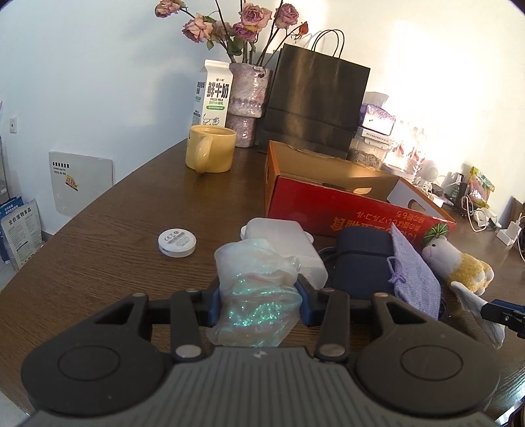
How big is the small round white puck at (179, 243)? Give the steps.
Actual span ≈ 4.0 cm
Edge pixels: (157, 243), (196, 243)
Apparent span = 196 - 157 = 39 px
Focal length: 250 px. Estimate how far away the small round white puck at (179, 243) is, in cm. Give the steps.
Distance from the camera = focal length * actual span / apparent span = 250 * 4.0 / 39 = 25.6 cm
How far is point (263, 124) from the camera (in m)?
0.647
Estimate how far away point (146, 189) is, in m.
0.351
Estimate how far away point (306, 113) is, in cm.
62.6
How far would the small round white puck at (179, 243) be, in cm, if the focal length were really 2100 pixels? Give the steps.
Distance from the camera = focal length * actual span / apparent span = 2100 * 4.0 / 39 = 215.4 cm
